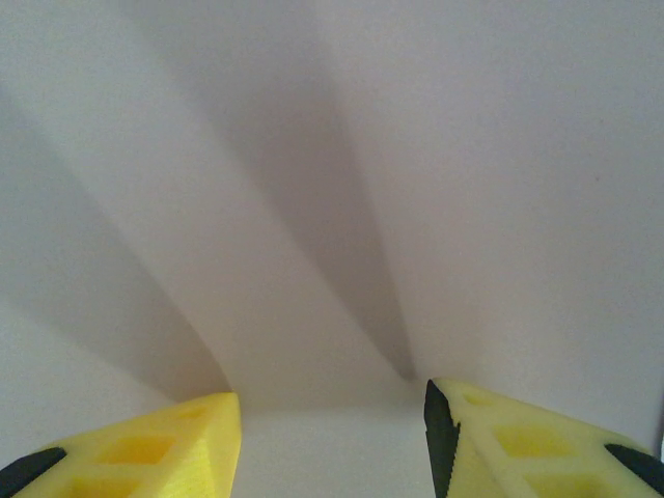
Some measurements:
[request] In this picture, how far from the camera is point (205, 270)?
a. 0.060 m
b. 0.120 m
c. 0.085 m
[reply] c
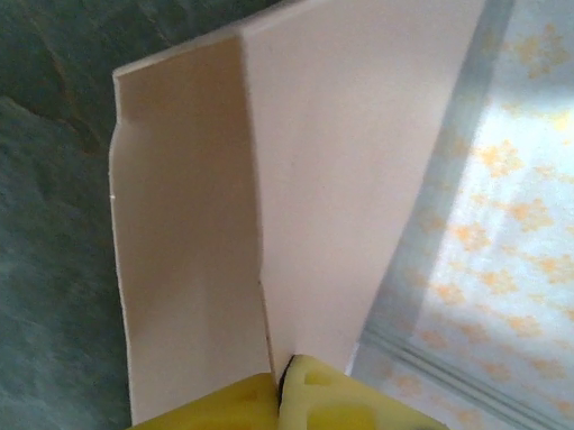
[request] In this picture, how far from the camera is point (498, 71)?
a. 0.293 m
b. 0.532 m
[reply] b
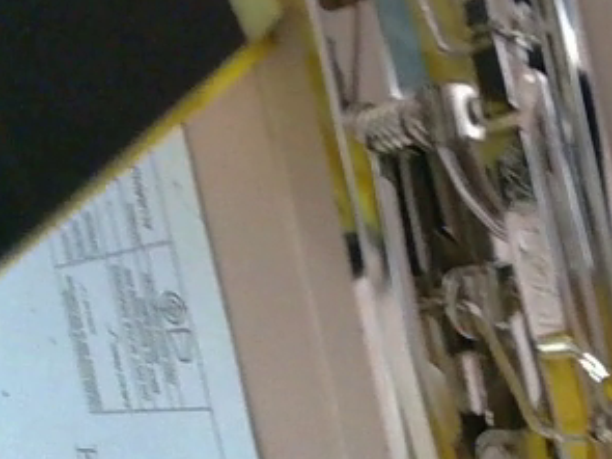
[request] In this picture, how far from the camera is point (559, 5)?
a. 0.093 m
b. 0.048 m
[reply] a
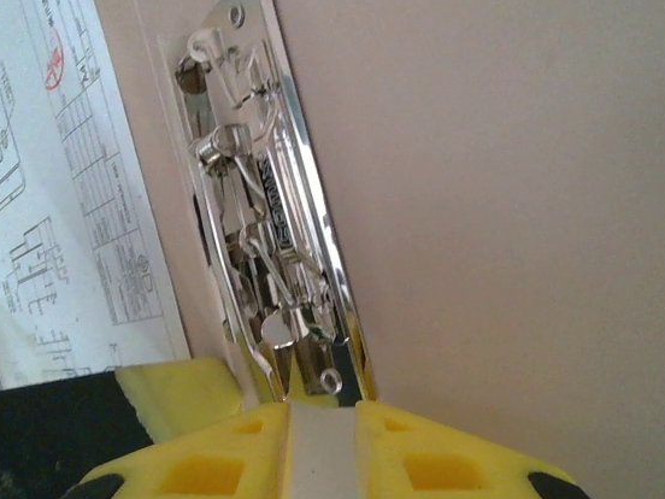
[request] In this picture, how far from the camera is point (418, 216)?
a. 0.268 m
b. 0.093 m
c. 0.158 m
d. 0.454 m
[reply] b
